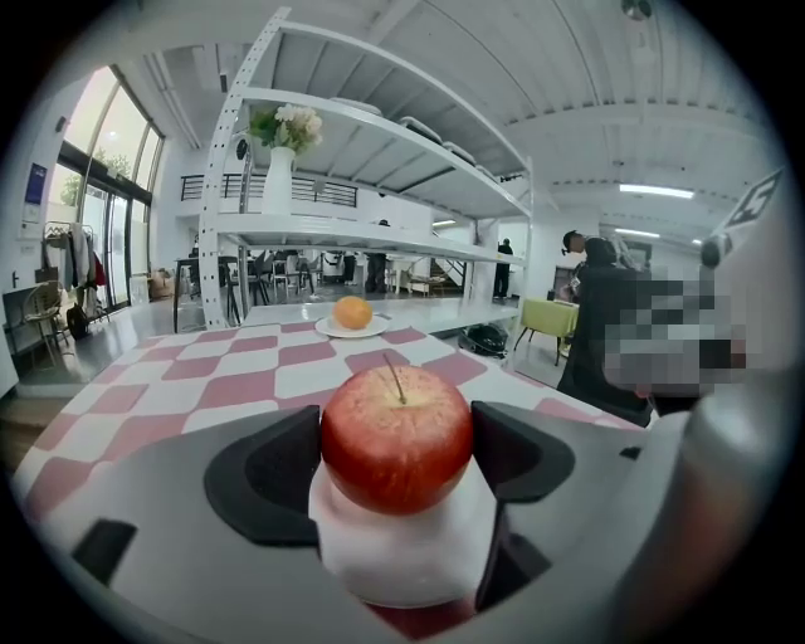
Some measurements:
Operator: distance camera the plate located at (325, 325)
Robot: About 14.9 inches.
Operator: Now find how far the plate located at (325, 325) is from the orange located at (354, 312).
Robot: About 2.9 inches.
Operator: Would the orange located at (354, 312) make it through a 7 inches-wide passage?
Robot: Yes.
